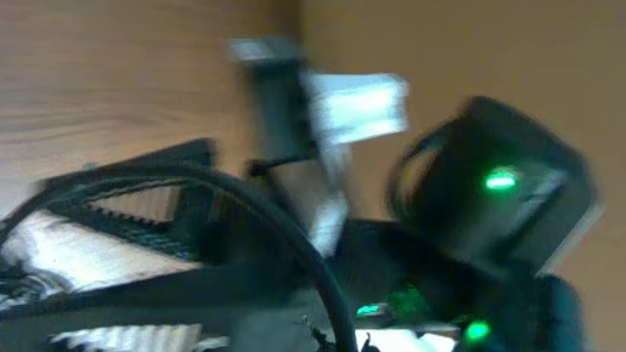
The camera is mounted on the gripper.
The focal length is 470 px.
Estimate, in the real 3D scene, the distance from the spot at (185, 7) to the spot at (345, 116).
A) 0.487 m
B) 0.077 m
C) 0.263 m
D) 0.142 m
A) 0.487 m
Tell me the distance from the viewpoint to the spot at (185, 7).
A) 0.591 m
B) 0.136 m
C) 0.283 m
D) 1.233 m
A) 0.591 m
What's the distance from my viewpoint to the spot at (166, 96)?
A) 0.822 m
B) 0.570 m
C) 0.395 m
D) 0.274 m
B) 0.570 m
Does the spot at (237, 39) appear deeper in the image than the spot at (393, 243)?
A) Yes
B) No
A) Yes
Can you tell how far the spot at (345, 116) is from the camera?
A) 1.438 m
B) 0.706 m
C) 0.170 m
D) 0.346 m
C) 0.170 m
